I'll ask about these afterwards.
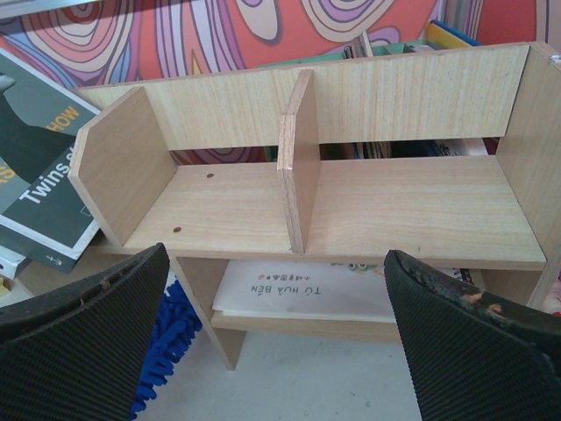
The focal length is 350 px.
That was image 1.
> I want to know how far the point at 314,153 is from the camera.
0.343 m.
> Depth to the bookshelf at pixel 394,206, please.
0.323 m.
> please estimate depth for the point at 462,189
0.326 m.
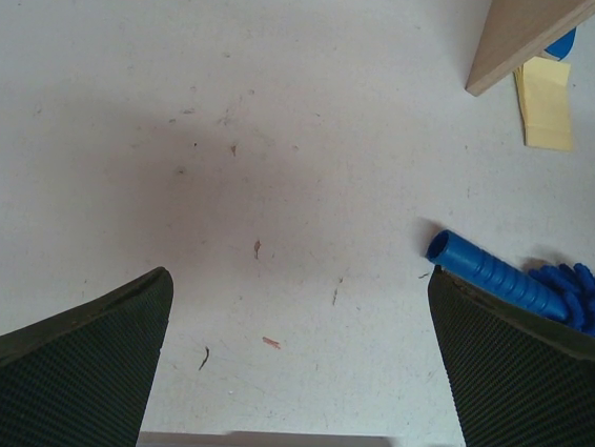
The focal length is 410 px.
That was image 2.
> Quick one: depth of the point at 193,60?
0.259 m.
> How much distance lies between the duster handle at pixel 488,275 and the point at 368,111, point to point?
0.136 m.
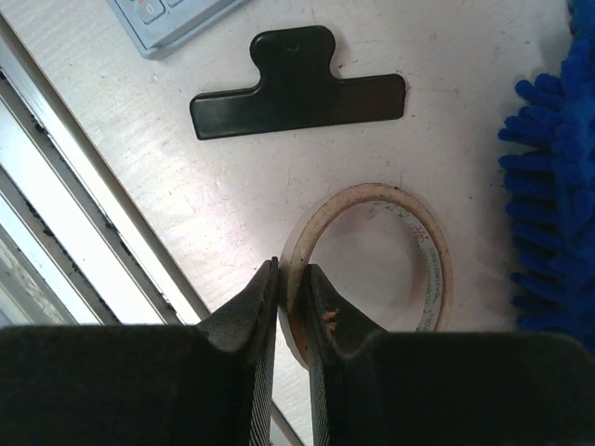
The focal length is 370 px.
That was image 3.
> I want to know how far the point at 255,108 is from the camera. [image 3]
0.171 m.
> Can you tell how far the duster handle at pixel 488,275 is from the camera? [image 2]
0.263 m.
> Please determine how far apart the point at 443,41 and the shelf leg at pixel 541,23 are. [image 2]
0.076 m.
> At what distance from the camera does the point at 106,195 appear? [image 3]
0.186 m.
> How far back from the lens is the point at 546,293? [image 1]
0.272 m.
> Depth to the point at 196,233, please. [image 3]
0.191 m.
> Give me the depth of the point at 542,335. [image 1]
0.062 m.
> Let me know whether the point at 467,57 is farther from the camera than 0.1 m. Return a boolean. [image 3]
True
